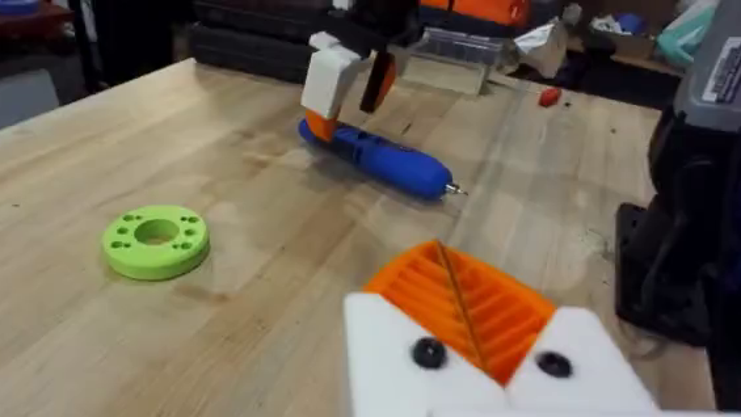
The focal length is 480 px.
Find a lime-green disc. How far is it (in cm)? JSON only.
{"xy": [156, 240], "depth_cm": 44.1}
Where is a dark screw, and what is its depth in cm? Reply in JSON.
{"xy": [429, 349], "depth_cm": 13.4}
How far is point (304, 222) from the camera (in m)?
0.487
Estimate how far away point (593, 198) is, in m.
0.567
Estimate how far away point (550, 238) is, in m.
0.497
